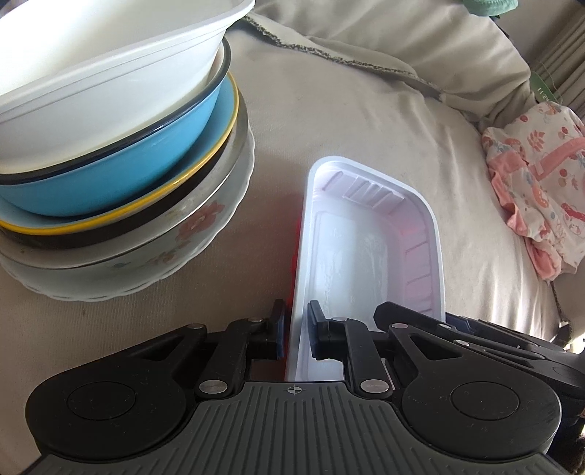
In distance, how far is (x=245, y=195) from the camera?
187mm

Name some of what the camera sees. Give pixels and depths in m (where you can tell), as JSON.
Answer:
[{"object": "white rectangular plastic tray", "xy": [369, 251], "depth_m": 0.196}, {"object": "pink patterned cloth", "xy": [538, 197]}]

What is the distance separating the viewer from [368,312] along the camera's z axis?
0.179m

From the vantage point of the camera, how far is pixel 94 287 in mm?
93

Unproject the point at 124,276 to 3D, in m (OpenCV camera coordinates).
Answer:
(-0.072, 0.015, 0.100)

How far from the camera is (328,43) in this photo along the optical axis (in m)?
0.397

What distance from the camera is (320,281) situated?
6.84 inches

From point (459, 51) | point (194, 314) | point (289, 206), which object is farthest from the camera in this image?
point (459, 51)

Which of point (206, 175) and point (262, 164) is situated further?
point (262, 164)

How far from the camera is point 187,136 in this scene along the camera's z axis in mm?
93

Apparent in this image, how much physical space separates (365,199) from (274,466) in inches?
7.42

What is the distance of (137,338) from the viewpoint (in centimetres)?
12.6

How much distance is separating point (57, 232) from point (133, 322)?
76 millimetres

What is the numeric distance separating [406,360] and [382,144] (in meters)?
0.260

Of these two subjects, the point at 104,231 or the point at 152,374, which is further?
the point at 104,231

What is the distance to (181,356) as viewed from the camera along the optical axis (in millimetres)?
72

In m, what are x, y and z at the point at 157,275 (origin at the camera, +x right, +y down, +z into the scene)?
(-0.060, 0.015, 0.110)

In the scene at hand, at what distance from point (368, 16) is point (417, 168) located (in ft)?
1.069
